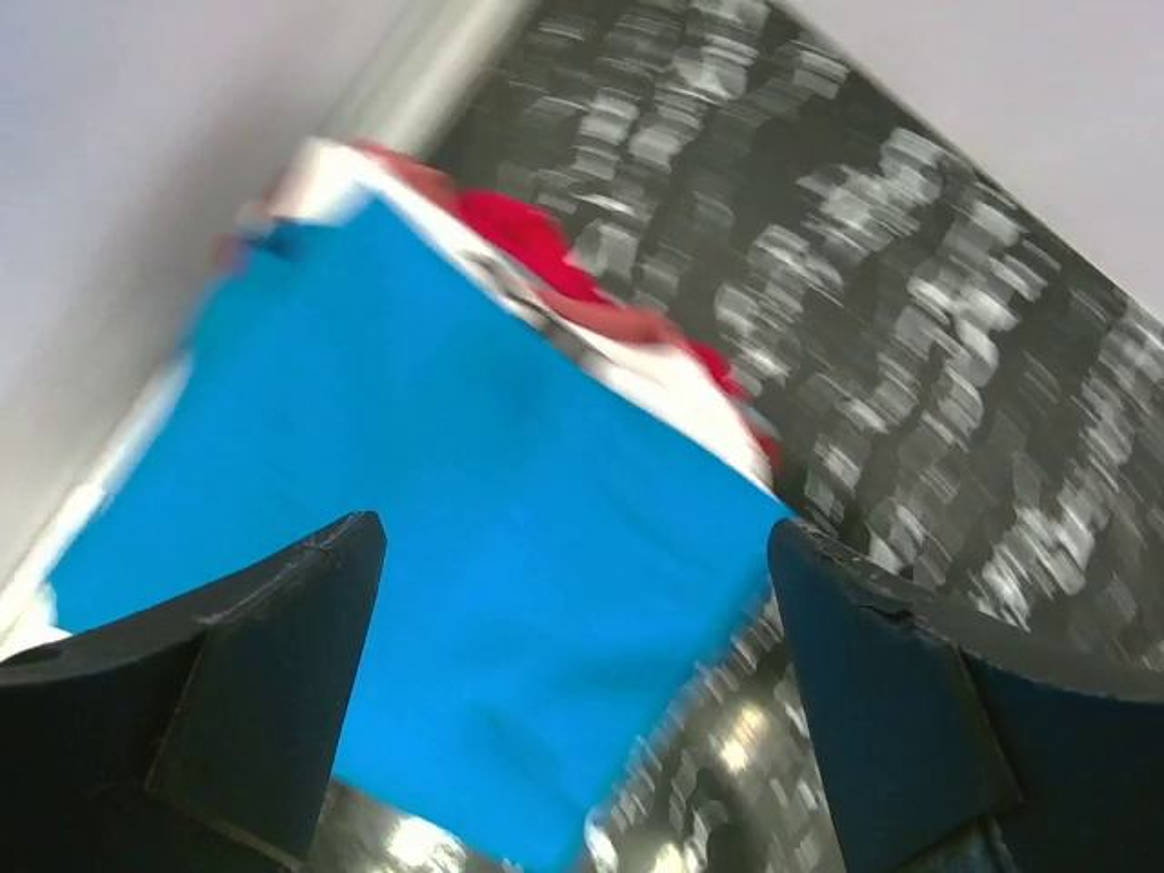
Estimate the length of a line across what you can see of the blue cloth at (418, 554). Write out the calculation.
Real span ≈ 23.1 cm
Endpoints: (185, 387), (652, 722)
Span in the image = sqrt((652 - 185)^2 + (722 - 387)^2) = 575 px
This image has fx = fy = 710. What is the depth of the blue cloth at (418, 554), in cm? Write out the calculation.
Depth = focal length * real span / span in the image = 710 * 23.1 / 575 = 28.5 cm
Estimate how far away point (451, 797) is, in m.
0.284
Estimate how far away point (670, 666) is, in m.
0.294
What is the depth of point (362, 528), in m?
0.134
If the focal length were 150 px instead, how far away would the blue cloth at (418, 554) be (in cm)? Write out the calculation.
Depth = focal length * real span / span in the image = 150 * 23.1 / 575 = 6.0 cm
